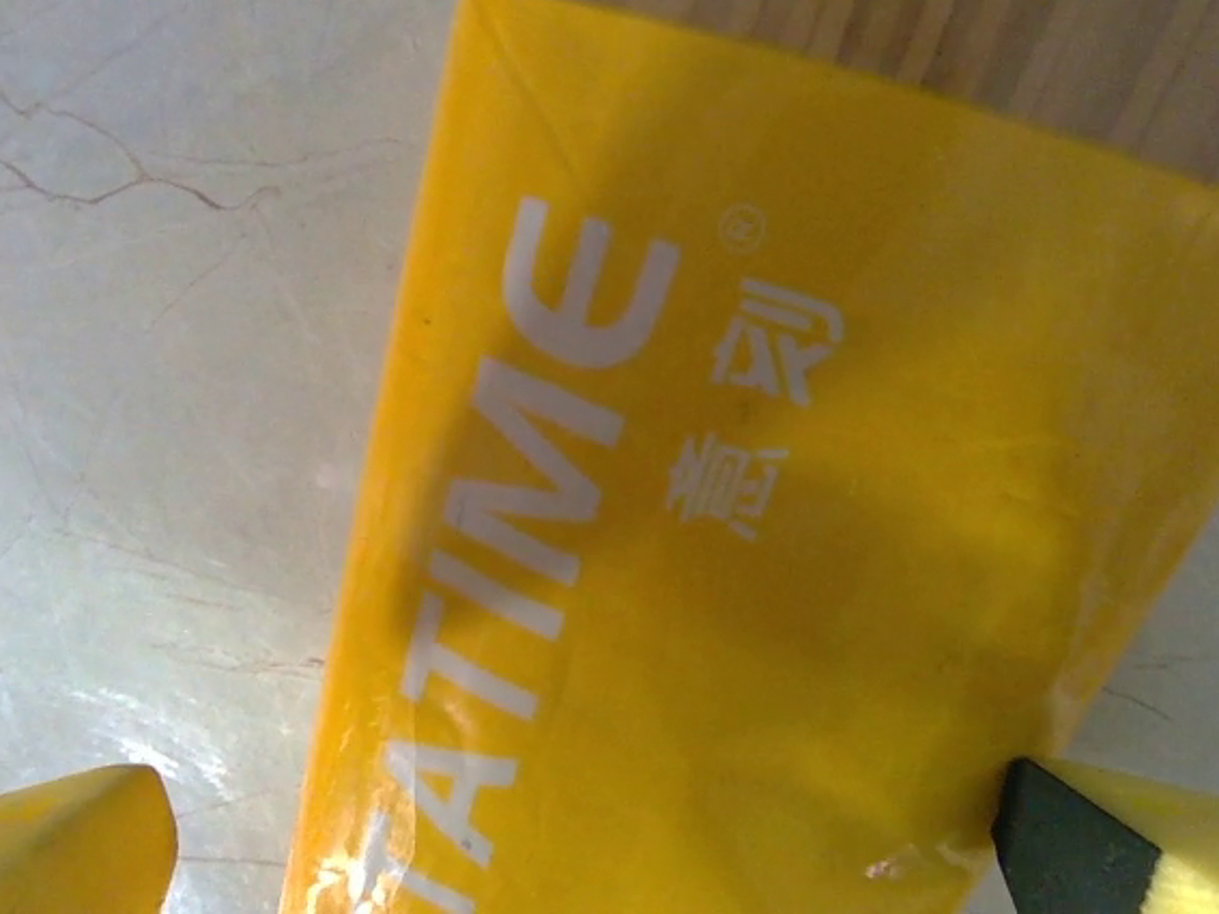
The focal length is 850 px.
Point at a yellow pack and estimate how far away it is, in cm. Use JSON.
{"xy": [824, 401], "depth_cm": 7.1}
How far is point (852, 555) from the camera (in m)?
0.076
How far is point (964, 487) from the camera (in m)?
0.073
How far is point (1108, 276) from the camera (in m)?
0.066
